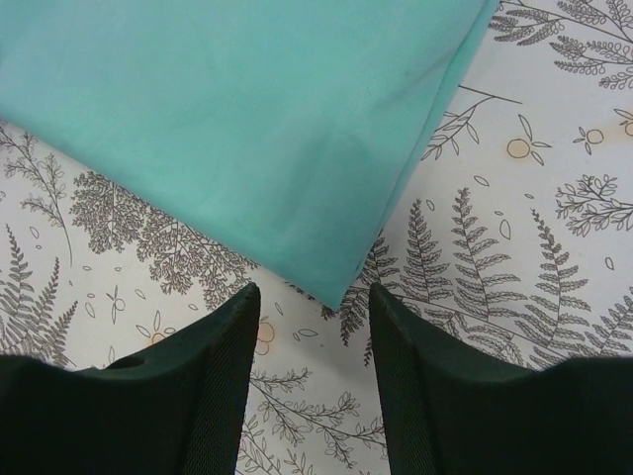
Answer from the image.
what's the real distance the surface at (248, 159) to the surface at (354, 448)
(a) 66 centimeters (b) 30 centimeters (c) 7 centimeters (d) 14 centimeters
(d)

what's the real distance the surface at (364, 382) to the surface at (523, 77)
(a) 7 centimeters (b) 15 centimeters (c) 1 centimeter (d) 3 centimeters
(b)

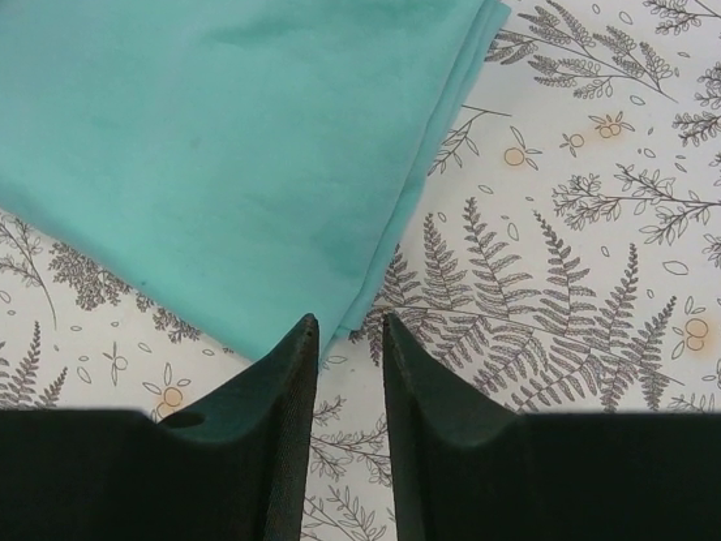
what's the real distance the surface at (97, 99) to the surface at (579, 141)
(a) 43 centimeters (b) 22 centimeters
(b)

what's the real distance the surface at (355, 85) to the surface at (249, 350)
(a) 12 centimeters (b) 7 centimeters
(a)

